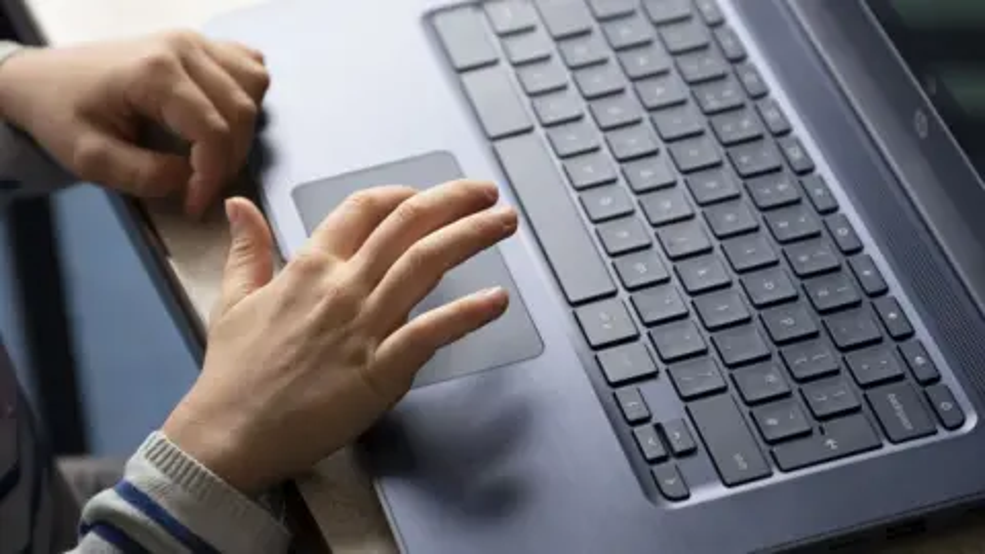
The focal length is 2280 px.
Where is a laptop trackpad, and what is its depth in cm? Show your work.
Position in the image: (454, 284)
Edges: (358, 171), (516, 360)
Size in pixels = sqrt((516 - 358)**2 + (360 - 171)**2) = 246 px
Actual size ~ 9.2 cm
Depth = focal length * actual size / size in pixels = 2280 * 9.2 / 246 = 85.3 cm
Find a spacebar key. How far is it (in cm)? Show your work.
Position in the image: (555, 218)
Edges: (511, 138), (594, 298)
Size in pixels = sqrt((594 - 511)**2 + (298 - 138)**2) = 180 px
Actual size ~ 6.9 cm
Depth = focal length * actual size / size in pixels = 2280 * 6.9 / 180 = 87.4 cm
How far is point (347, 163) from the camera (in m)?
0.89
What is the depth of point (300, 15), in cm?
93.4
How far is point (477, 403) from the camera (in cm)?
81.2
